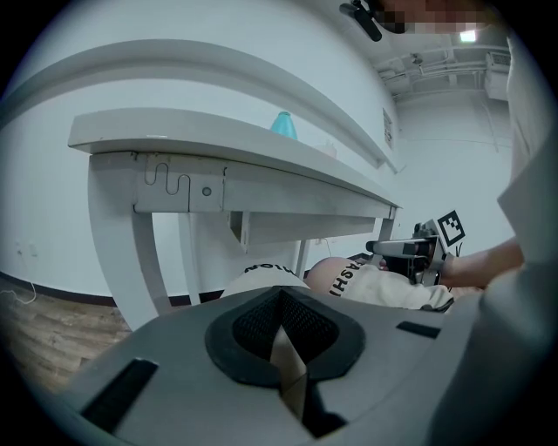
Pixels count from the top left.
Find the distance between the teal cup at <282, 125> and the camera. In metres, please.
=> about 0.24m
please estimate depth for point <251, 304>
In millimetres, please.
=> about 77mm
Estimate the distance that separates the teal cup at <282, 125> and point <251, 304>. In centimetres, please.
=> about 30cm
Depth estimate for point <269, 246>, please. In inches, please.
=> about 34in
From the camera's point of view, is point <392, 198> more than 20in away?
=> no
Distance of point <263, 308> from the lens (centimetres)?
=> about 8cm
